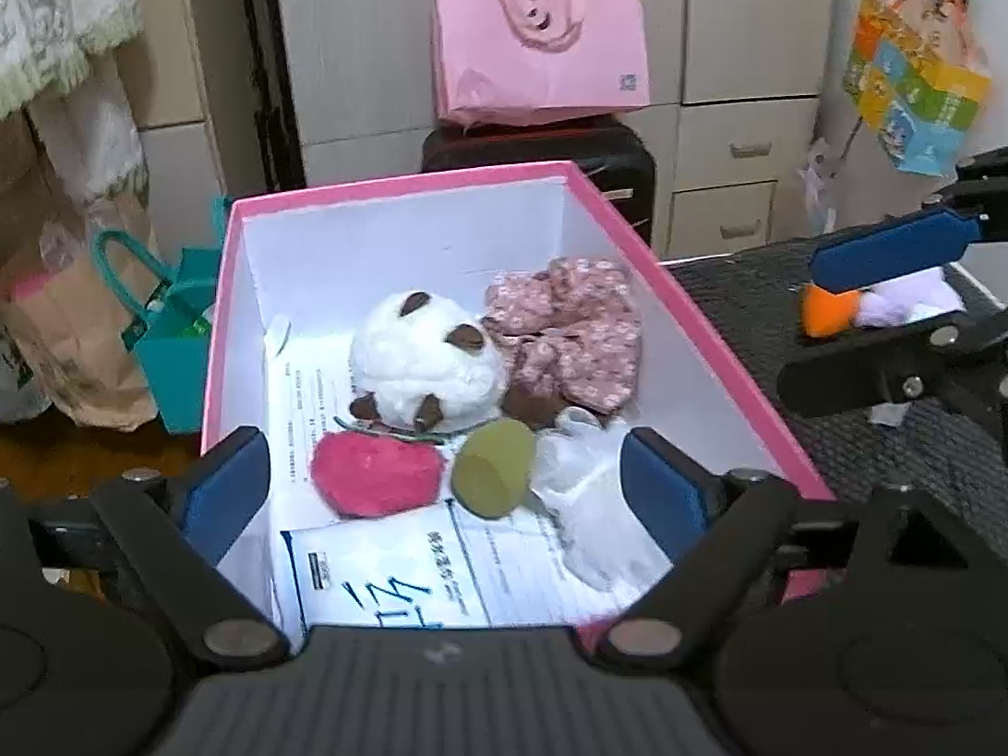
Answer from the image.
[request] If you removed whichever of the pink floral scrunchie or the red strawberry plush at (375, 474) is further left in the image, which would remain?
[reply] The pink floral scrunchie
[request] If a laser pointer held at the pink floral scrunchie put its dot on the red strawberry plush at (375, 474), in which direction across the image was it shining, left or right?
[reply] Left
